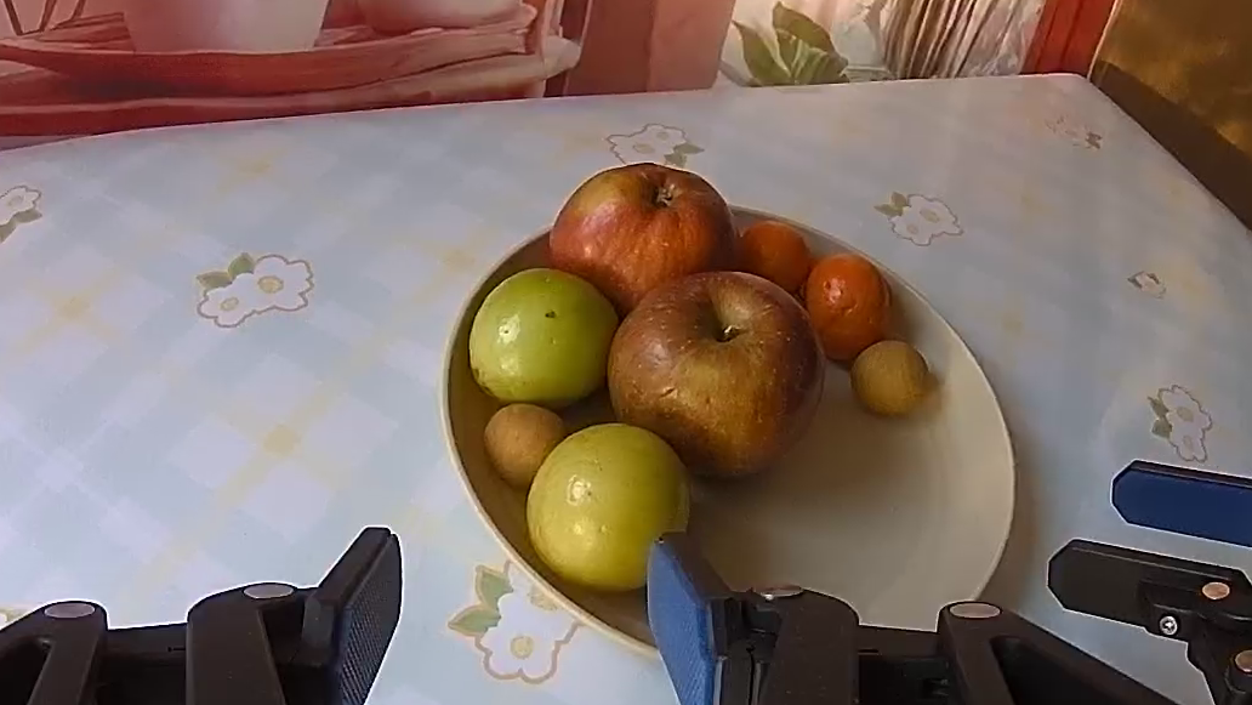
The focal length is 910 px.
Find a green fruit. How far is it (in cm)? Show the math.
Location: (540, 333)
Edge pixels: (526, 401), (557, 270)
Size in the image = √((557 - 526)² + (401 - 270)²) = 135 px
Real size ≈ 4.3 cm
Distance from the camera = focal length × real size / size in the image = 910 × 4.3 / 135 = 29.0 cm
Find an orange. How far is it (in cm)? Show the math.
Location: (843, 295)
Edge pixels: (825, 257), (869, 345)
Size in the image = √((869 - 825)² + (345 - 257)²) = 98 px
Real size ≈ 3.6 cm
Distance from the camera = focal length × real size / size in the image = 910 × 3.6 / 98 = 33.4 cm
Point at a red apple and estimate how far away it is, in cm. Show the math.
Location: (716, 360)
Edge pixels: (636, 308), (807, 427)
Size in the image = √((807 - 636)² + (427 - 308)²) = 208 px
Real size ≈ 6.2 cm
Distance from the camera = focal length × real size / size in the image = 910 × 6.2 / 208 = 27.1 cm
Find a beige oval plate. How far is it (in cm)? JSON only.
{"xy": [885, 513], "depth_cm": 28.7}
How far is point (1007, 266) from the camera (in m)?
0.396
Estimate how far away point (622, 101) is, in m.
0.466
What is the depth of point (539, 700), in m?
0.241
